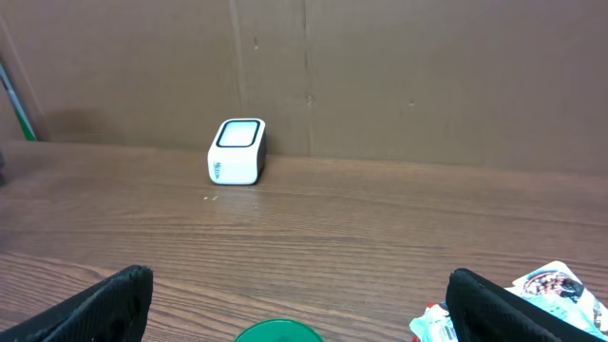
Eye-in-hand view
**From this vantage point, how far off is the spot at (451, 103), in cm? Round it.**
54 centimetres

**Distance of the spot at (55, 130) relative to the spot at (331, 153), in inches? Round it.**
33 inches

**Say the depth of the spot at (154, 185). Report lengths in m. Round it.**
0.57 metres

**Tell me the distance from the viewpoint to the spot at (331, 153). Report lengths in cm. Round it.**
65 centimetres

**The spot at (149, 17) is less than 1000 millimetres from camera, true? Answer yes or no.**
yes

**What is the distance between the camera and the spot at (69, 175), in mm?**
631 millimetres

